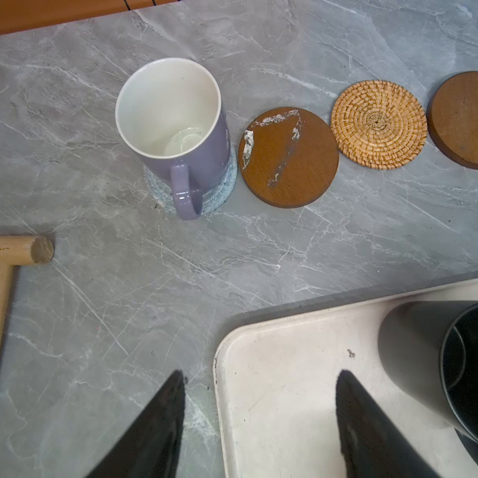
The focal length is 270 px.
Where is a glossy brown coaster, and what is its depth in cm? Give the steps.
Pixel: (288, 156)
Endpoints: (266, 112), (310, 202)
Span in the image = √((310 - 266)² + (202 - 112)²) = 100 px
Actual span ≈ 11.0 cm
Depth = focal length × actual span / span in the image = 270 × 11.0 / 100 = 29.7 cm
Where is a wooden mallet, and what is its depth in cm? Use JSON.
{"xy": [9, 251], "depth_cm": 26.3}
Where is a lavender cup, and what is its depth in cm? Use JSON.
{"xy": [168, 112], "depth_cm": 26.8}
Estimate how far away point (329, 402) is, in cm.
24.3
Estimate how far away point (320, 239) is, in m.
0.280
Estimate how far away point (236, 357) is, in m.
0.254
